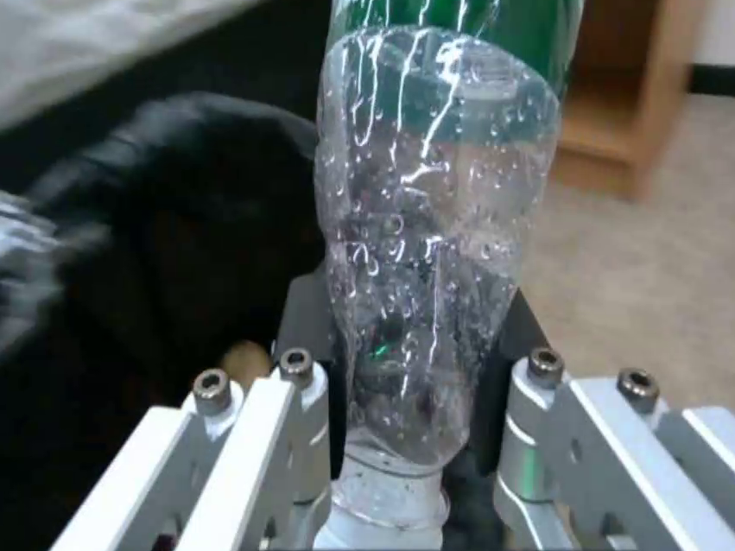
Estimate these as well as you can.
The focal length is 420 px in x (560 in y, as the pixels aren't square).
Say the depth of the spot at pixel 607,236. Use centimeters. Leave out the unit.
67.2
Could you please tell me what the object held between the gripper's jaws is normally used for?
Holding drinks
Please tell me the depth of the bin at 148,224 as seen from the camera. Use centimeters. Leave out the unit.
26.6
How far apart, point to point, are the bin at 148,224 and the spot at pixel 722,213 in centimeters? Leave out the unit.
79.3
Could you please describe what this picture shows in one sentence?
A robotic gripper holds a clear plastic bottle with a green label and droplets on it, beside what looks like a bin lined with a black bag, with a beige floor and a wooden piece of furniture in the background.
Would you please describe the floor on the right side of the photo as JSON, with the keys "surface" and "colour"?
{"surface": "floor", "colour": "beige"}
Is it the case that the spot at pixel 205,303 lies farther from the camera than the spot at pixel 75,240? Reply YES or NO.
YES
